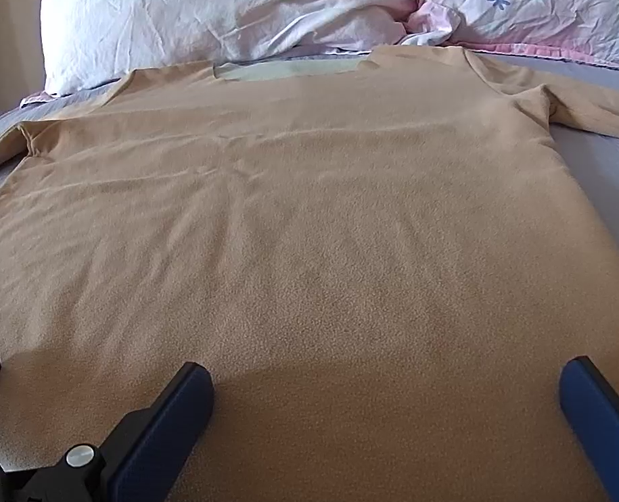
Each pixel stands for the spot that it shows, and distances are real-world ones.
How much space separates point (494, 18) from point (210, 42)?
0.34 m

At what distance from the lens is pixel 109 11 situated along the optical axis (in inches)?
17.12

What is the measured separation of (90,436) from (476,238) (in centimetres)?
16.8

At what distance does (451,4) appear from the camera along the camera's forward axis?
396 mm

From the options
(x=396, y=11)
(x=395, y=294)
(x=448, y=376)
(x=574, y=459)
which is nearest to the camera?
(x=574, y=459)

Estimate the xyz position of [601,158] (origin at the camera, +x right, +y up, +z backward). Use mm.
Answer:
(192, 63, -222)

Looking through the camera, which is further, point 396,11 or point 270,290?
point 396,11

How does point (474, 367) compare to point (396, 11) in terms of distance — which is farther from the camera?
point (396, 11)

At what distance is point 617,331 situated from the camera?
11.3 cm

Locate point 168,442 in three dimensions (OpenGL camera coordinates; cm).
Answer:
(-3.7, -4.7, -9.1)

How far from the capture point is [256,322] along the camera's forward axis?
0.480 ft

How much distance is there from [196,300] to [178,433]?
0.222ft

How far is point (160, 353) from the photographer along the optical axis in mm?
143

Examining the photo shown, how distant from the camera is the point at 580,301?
0.415 feet

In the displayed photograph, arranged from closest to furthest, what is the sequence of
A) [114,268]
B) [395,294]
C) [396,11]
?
[395,294]
[114,268]
[396,11]

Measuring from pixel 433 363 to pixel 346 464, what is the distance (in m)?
0.04

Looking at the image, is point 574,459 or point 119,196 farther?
point 119,196

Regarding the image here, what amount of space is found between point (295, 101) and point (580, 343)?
0.25 m

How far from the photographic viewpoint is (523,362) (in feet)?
0.38

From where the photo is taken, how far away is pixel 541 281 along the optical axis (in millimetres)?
138

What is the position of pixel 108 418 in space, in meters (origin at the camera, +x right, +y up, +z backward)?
(-0.073, -0.057, -0.125)

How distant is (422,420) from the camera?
0.11 meters

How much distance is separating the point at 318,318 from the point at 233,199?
0.284ft
